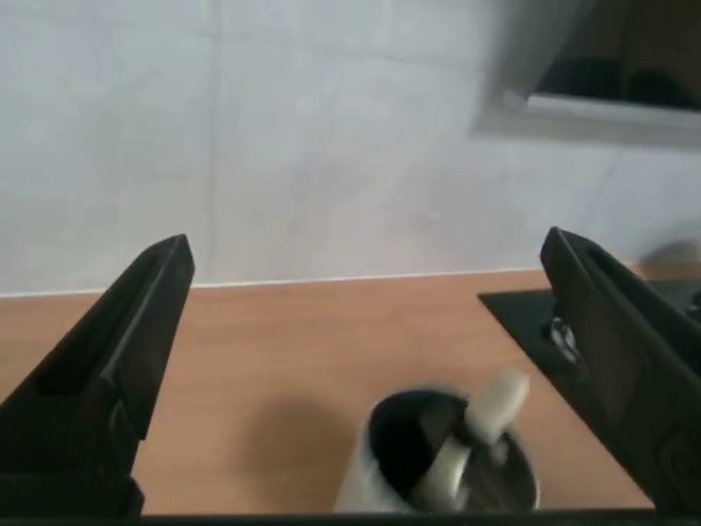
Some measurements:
From the camera's point of view, is the surface at column 514, row 263 or the surface at column 222, row 142 farther away?
surface at column 514, row 263

Along the viewing direction, how far away is the surface at column 581, row 401 in inches? Leave out the unit.
29.1

Any idea how far the surface at column 222, row 142 is from the surface at column 241, row 246 in inches? Leave out the unit.
6.9

What's the extra depth of the surface at column 411, row 216 beyond the surface at column 237, row 323 in inches? Leave out the unit.
5.2

What's the range from the camera to the surface at column 241, row 246 in inches? Leave out the unit.
29.6

How far back from the lens is the surface at column 200, row 127 in inches? Leave out the unit.
24.3

